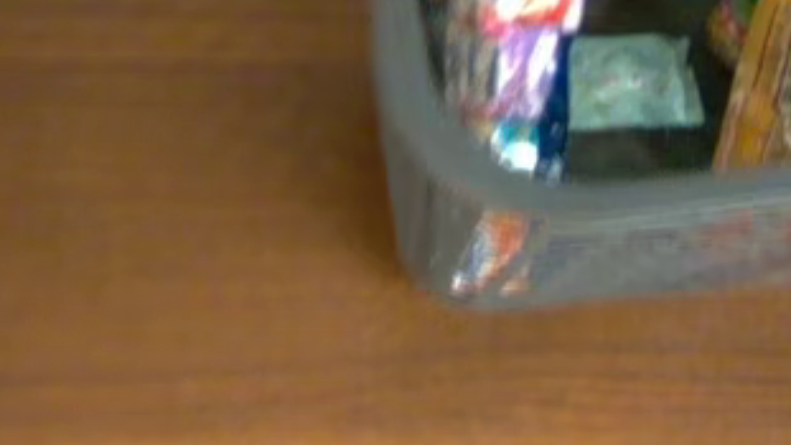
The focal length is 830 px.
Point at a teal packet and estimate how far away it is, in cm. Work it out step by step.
Location: (632, 80)
Edges: (634, 34), (637, 128)
Size in pixels = sqrt((637 - 634)^2 + (128 - 34)^2) = 94 px
True size: about 6.3 cm
Depth = focal length * true size / size in pixels = 830 * 6.3 / 94 = 55.6 cm
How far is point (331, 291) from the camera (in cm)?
56.3
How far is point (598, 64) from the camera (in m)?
0.552
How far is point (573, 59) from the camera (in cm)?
55.1
